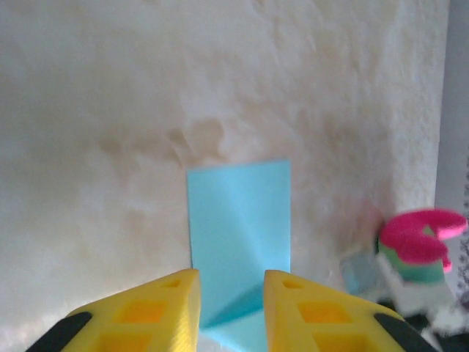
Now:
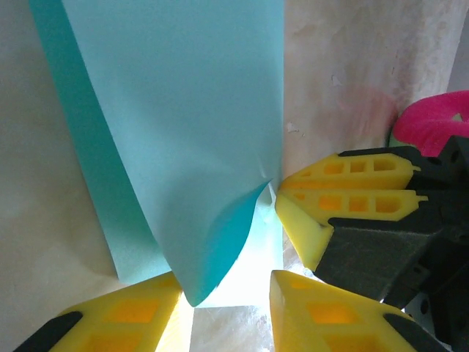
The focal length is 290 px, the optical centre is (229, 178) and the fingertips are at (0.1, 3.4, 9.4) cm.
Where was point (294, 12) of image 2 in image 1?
[297, 177]
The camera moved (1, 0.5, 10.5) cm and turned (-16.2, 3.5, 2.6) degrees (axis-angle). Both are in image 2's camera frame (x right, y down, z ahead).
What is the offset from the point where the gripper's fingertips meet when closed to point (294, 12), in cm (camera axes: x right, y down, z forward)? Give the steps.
Match in image 1: (297, 177)
Lens distortion: small
With the camera's turn undone = (297, 177) rotated by (16.2, -3.5, -2.6) degrees = (279, 90)
Parallax in y = 90 − 12 = 78 px
Pixels from centre = 90 − 178 = -88 px
Depth = (focal length × move down − pixels from centre × move ahead) ÷ parallax = (290 × 0.5 − (-88) × 10.5) ÷ 78 = (145 − (-924)) ÷ 78 = 1069 ÷ 78 = 13.7 cm
Right of the camera = (x − centre x) × depth ÷ focal length = (294 − 229) × 13.7 ÷ 290 = 3.1 cm
Down from the camera = (y − centre y) × depth ÷ focal length = (12 − 178) × 13.7 ÷ 290 = -7.8 cm
Offset = (right, down, depth) − fingertips = (3.1, -7.8, 13.7) − (0.1, 3.4, 9.4) = (3.0, -11.2, 4.3) cm
Would the fingertips close on that exact spot? no
